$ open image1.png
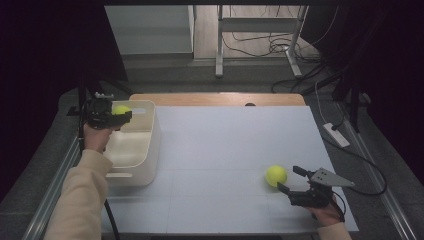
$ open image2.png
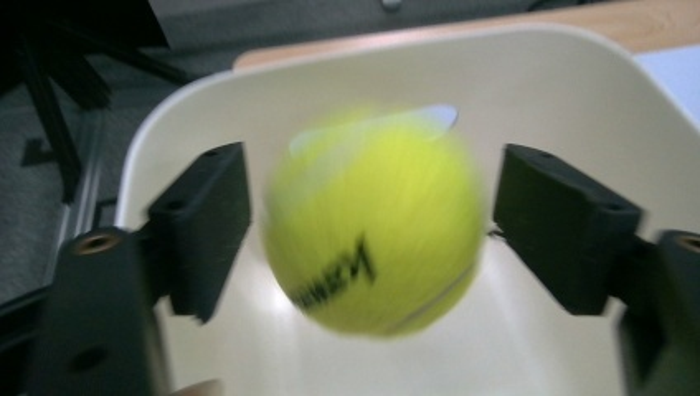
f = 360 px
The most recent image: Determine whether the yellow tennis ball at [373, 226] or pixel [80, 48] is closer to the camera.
The yellow tennis ball at [373, 226].

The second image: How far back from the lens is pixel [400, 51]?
146 millimeters.

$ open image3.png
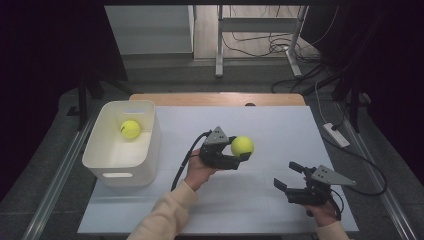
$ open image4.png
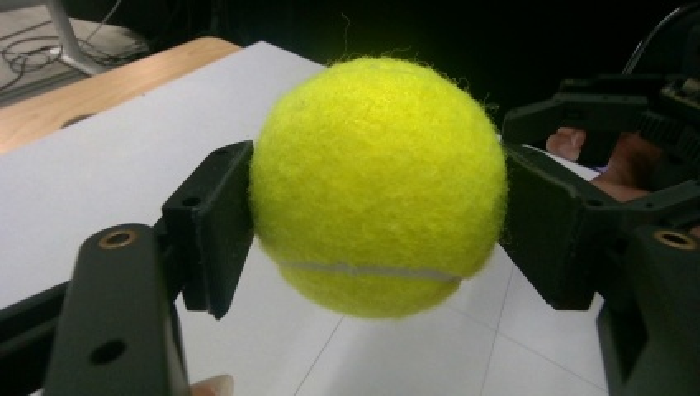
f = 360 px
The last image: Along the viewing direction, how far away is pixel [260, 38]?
1374 millimeters.

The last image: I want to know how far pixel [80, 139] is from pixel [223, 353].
242 millimeters.

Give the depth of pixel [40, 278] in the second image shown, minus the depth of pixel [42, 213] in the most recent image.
690 millimeters.

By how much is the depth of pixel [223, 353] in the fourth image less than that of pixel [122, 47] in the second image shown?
853 millimeters.

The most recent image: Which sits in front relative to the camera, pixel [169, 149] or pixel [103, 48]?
Pixel [169, 149].

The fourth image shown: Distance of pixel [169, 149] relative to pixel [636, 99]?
348 millimeters.

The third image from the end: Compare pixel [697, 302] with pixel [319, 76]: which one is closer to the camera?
Pixel [697, 302].

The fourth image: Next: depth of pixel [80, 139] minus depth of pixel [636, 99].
106 millimeters.

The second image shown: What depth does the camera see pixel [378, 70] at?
151 millimeters.

